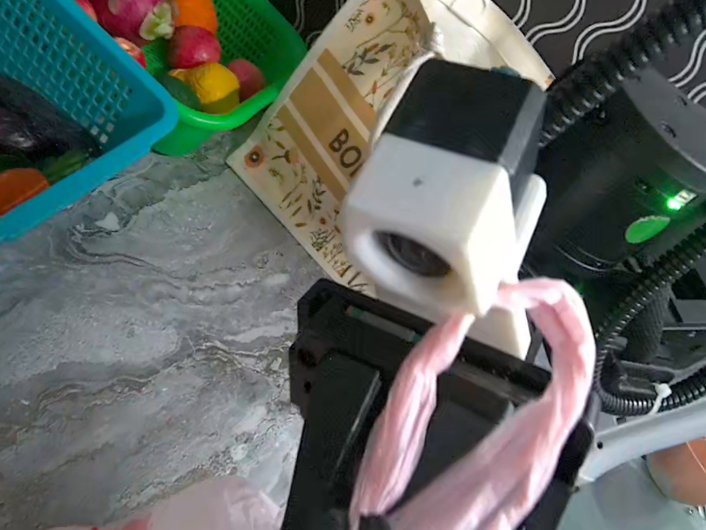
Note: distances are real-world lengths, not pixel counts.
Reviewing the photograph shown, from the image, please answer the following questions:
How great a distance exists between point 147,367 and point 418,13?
0.374m

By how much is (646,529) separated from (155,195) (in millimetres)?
773

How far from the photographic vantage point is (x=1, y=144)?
448 millimetres

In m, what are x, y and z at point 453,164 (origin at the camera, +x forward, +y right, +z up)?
(0.105, 0.020, 0.019)

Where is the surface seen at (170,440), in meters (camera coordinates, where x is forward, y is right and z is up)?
(0.447, -0.149, -0.132)

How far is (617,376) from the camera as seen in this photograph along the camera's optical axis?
0.247 metres

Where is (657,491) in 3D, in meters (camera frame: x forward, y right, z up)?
(0.826, 0.466, -0.321)

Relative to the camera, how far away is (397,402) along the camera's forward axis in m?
0.141

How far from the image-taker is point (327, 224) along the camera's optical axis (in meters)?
0.629

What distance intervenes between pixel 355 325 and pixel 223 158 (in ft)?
1.672

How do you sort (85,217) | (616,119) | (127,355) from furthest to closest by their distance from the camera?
1. (85,217)
2. (127,355)
3. (616,119)

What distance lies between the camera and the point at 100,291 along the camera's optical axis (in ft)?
1.552

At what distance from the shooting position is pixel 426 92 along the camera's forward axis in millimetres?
113

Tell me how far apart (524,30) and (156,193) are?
17.29 inches

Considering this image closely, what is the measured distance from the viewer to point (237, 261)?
1.899ft

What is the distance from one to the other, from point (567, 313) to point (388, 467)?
0.186ft

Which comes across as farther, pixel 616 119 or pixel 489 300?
pixel 616 119

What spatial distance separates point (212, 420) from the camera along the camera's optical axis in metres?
0.475

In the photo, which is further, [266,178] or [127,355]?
[266,178]

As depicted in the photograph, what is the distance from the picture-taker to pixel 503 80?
0.361ft

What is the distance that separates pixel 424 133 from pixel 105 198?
486 millimetres

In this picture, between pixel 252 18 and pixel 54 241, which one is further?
pixel 252 18

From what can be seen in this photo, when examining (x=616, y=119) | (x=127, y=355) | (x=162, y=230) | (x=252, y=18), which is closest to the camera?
(x=616, y=119)
